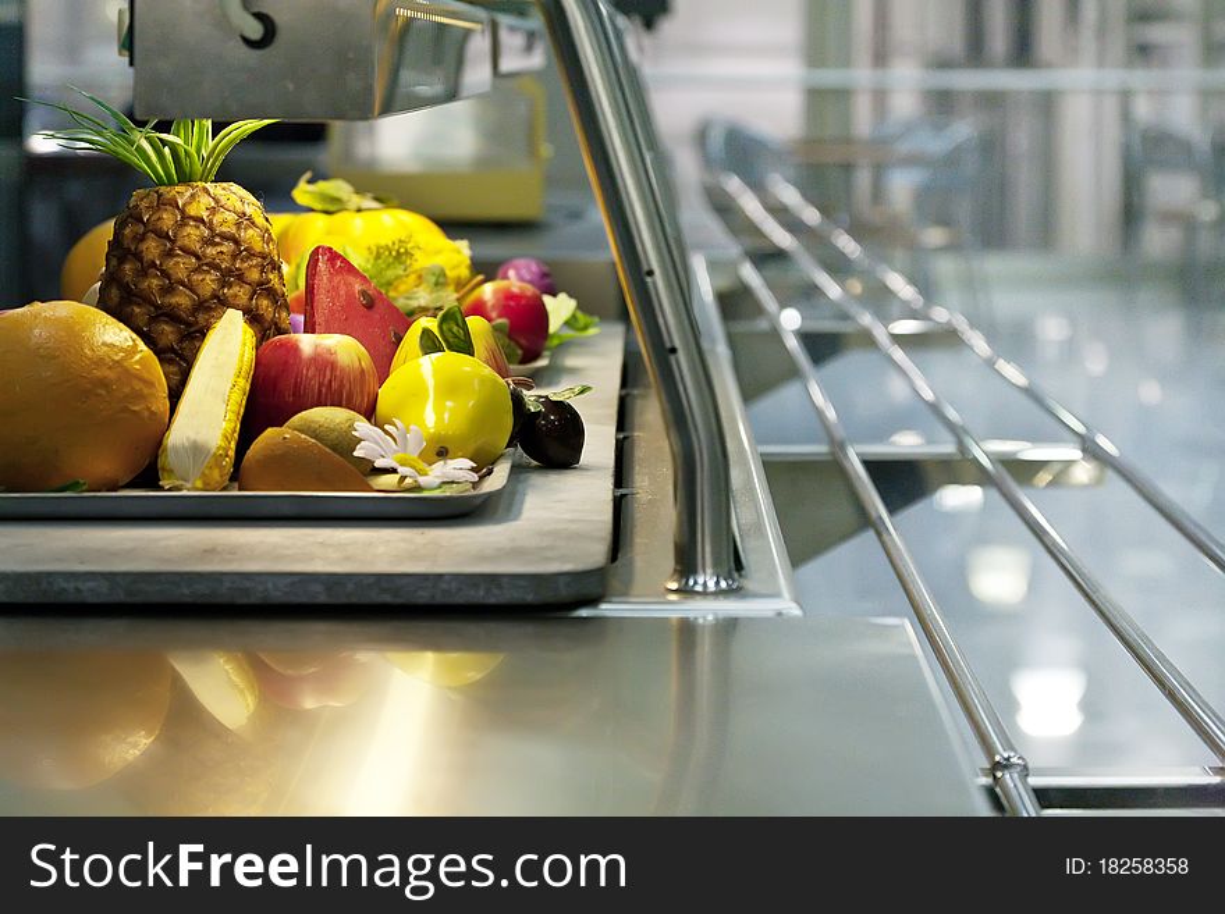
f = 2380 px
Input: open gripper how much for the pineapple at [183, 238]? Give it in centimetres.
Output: 11
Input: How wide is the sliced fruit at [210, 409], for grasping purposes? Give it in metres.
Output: 0.04
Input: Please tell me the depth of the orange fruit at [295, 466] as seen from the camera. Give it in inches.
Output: 54
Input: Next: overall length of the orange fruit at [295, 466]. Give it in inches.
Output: 3
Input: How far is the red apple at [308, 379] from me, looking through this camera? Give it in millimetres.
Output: 1463
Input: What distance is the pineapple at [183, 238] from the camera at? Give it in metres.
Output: 1.45
